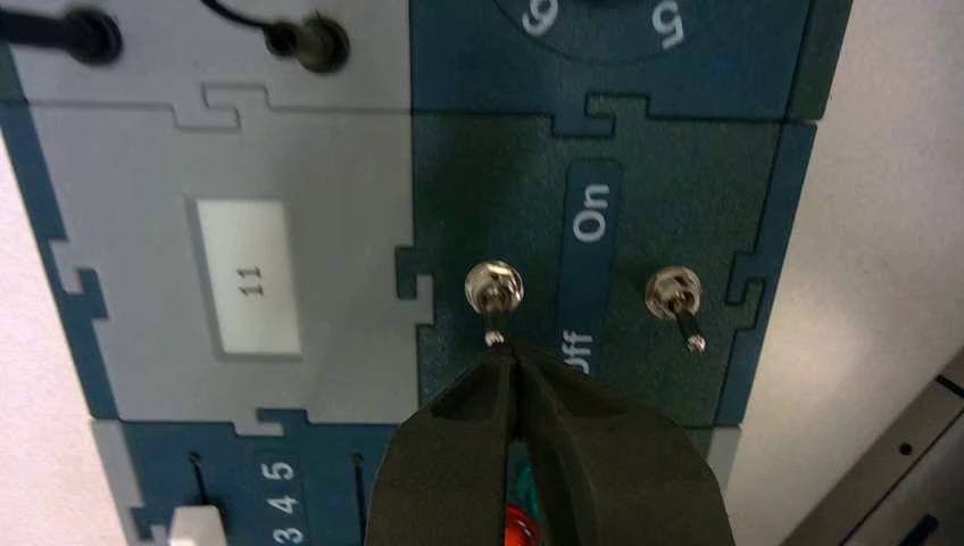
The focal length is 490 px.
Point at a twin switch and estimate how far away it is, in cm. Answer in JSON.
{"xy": [672, 296], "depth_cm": 14.5}
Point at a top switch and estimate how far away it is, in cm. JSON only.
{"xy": [493, 289], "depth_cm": 14.8}
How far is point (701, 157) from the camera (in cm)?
13.6
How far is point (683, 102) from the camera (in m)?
0.131
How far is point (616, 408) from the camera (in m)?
0.090
